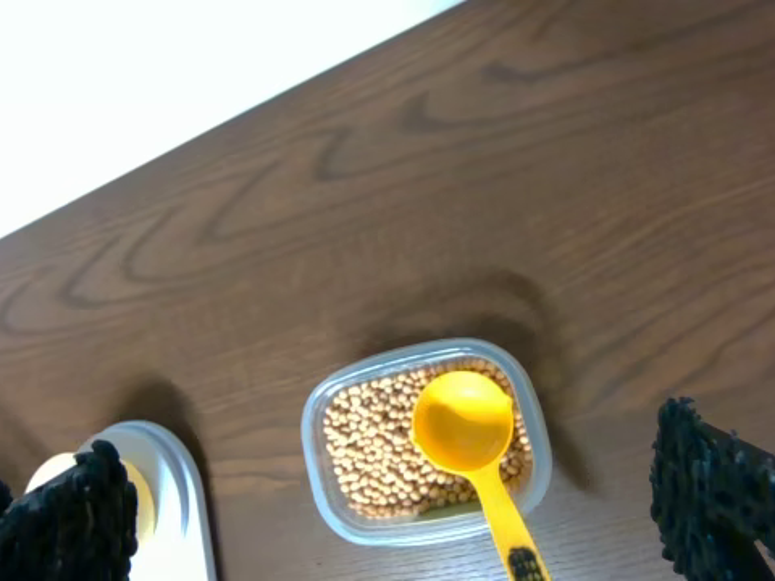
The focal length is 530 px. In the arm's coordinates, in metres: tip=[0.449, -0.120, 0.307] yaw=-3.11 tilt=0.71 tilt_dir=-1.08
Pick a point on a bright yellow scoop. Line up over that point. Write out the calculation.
Bright yellow scoop: pixel (462, 430)
Where the gripper would land: (519, 418)
Error right in the picture ≈ -0.038 m
Error up in the picture ≈ -0.009 m
Picture right, in the arm's axes = (cos(yaw), sin(yaw)) = (cos(-3.11), sin(-3.11)) = (-1.000, -0.032)
Picture up, in the arm's axes = (-sin(yaw), cos(yaw)) = (0.032, -1.000)
Move = error right × picture right + error up × picture up = -0.038 × (-1.000, -0.032) + (-0.009) × (0.032, -1.000) = (0.038, 0.010) m
Goal = tip + move = (0.449, -0.120) + (0.038, 0.010) = (0.487, -0.110) m
Distance to move = √(0.038² + 0.010²) = 0.039 m
Already lined up (within 0.02 m)? 0.039 ≥ 0.02, so no
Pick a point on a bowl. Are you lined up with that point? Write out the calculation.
Bowl: pixel (451, 523)
Where the gripper would land: (519, 418)
Error right in the picture ≈ -0.043 m
Error up in the picture ≈ -0.065 m
Picture right, in the arm's axes = (cos(yaw), sin(yaw)) = (cos(-3.11), sin(-3.11)) = (-1.000, -0.032)
Picture up, in the arm's axes = (-sin(yaw), cos(yaw)) = (0.032, -1.000)
Move = error right × picture right + error up × picture up = -0.043 × (-1.000, -0.032) + (-0.065) × (0.032, -1.000) = (0.041, 0.066) m
Goal = tip + move = (0.449, -0.120) + (0.041, 0.066) = (0.490, -0.054) m
Distance to move = √(0.041² + 0.066²) = 0.078 m
Lined up (within 0.02 m)? 0.078 ≥ 0.02, so no
